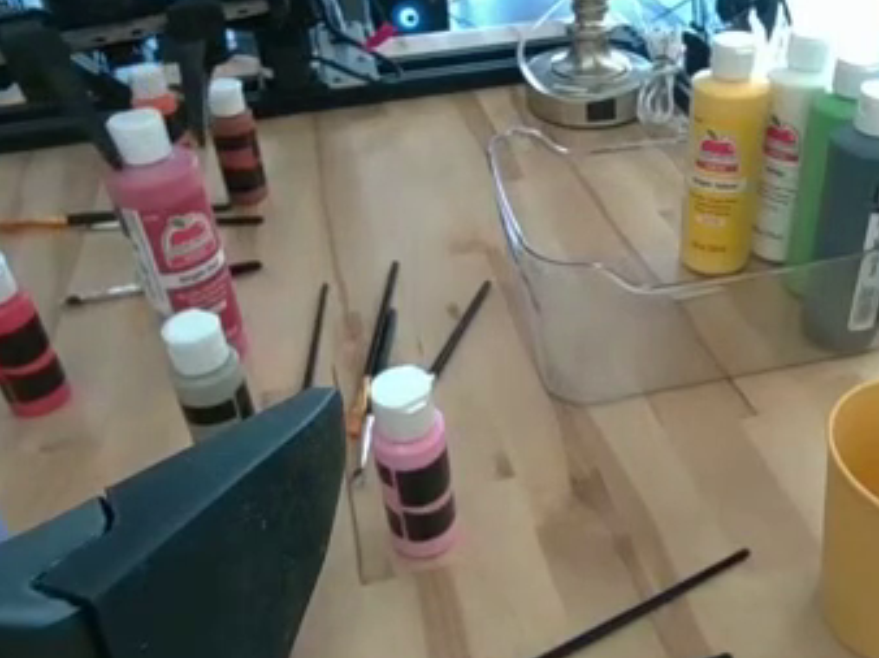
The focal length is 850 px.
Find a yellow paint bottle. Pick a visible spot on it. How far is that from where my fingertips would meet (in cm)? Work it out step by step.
Where the fingertips would meet: at (647, 431), depth: about 10.9 cm
Yellow paint bottle: at (729, 92), depth: about 51.9 cm
Forward = object depth - fingertip depth = 51.9 - 10.9 = 41.0 cm
Right of the fingertips: about 9.0 cm
Down from the fingertips: about -13.8 cm
Total distance = sqrt(forward^2 + right^2 + down^2) = sqrt(41.0^2 + 9.0^2 + (-13.8)^2) = 44.2 cm
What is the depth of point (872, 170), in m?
0.455
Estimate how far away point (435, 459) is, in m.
0.378
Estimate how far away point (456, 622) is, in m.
0.383
